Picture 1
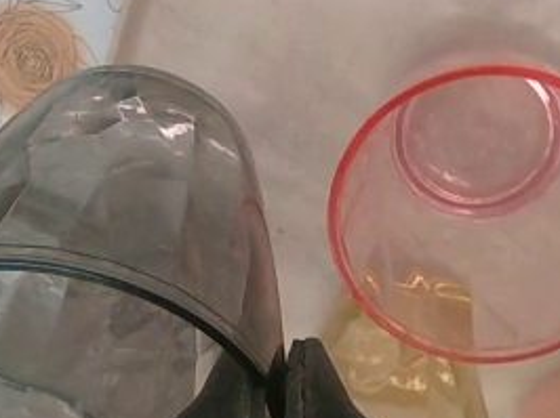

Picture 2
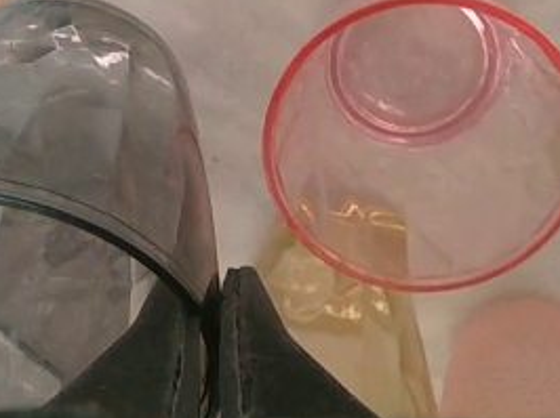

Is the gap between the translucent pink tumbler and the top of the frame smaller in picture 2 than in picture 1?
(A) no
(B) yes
(B) yes
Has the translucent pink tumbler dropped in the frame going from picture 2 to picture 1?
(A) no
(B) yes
(B) yes
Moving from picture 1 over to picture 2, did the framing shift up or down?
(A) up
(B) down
(B) down
